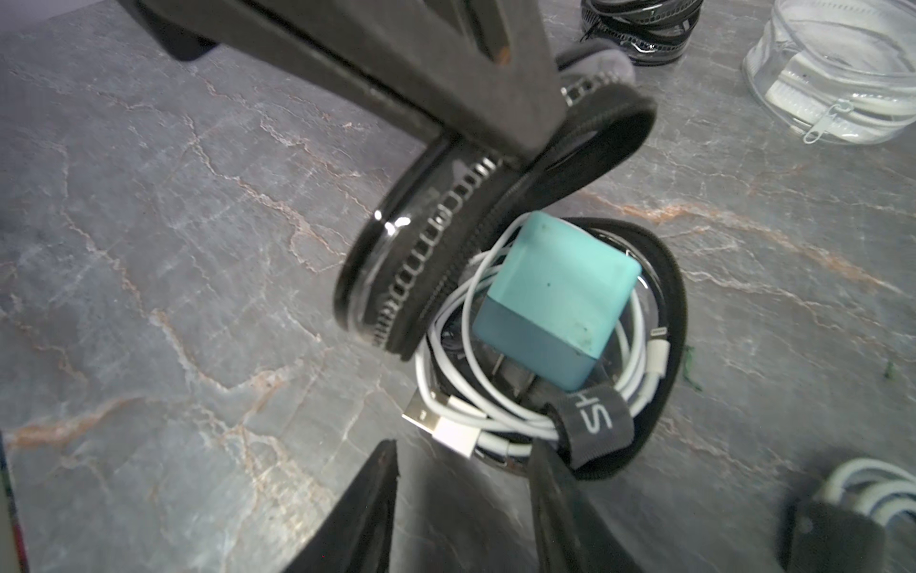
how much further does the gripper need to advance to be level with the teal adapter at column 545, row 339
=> 1.2cm.
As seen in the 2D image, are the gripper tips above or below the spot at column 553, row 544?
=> Above.
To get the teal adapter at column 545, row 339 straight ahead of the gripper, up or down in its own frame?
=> Up.
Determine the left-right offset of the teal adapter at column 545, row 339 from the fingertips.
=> 2.4cm to the right.
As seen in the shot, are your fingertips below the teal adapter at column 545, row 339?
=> Yes.
